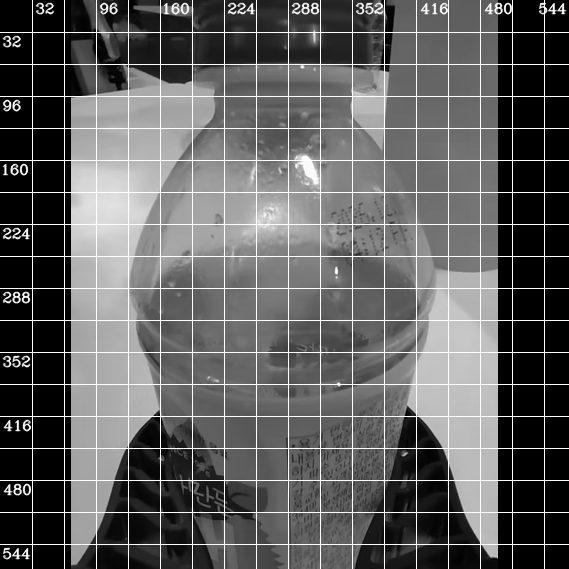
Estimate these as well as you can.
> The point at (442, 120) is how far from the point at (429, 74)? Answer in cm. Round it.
3
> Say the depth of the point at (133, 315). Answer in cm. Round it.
30
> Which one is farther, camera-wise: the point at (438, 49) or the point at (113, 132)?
point at (113, 132)
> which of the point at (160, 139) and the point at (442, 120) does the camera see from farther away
point at (160, 139)
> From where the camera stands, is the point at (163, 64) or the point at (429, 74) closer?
point at (429, 74)
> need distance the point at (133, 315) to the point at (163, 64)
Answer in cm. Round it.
485
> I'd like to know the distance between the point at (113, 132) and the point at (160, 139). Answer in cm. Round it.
11
